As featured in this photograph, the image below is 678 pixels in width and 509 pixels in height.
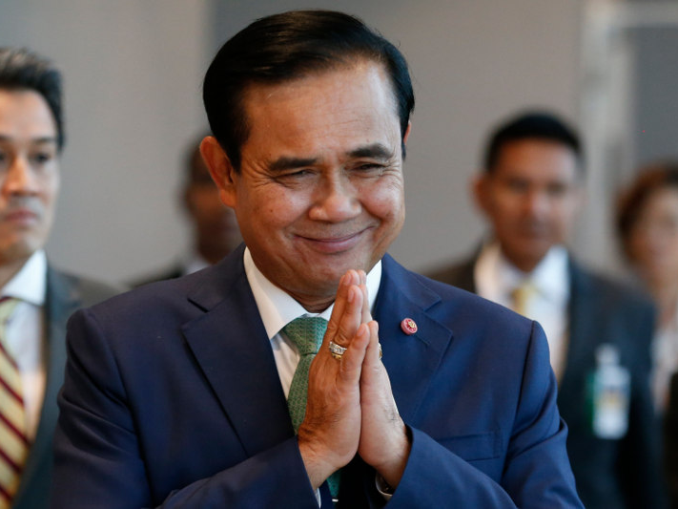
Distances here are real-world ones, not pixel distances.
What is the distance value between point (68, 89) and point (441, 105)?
3788mm

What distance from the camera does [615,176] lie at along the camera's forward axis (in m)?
20.2

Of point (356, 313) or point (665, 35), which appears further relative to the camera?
point (665, 35)

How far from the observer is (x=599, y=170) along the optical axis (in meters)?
19.6

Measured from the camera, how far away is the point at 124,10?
11.7 m

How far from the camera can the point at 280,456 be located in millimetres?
3773

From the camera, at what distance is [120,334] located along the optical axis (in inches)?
160

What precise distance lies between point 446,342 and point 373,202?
14.3 inches

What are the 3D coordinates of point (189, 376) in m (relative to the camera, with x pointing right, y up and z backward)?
(-0.27, -0.22, -4.04)

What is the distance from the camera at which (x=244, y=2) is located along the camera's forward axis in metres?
14.2

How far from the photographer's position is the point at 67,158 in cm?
1096

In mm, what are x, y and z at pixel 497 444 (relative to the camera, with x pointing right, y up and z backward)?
(288, -345, -4071)

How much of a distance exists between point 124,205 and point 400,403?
7.82 m

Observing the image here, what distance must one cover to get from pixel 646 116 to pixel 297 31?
16739mm

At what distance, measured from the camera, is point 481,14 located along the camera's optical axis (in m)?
14.2

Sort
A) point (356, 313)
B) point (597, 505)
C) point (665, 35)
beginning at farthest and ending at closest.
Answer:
point (665, 35)
point (597, 505)
point (356, 313)

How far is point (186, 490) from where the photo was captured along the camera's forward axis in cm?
381

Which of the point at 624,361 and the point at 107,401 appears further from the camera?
the point at 624,361

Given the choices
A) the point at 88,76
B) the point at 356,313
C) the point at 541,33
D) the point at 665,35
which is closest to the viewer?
the point at 356,313

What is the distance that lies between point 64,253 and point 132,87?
1157mm

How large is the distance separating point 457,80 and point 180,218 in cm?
259

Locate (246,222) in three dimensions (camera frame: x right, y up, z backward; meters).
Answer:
(-0.17, 0.06, -4.10)

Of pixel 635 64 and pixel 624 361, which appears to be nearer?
pixel 624 361
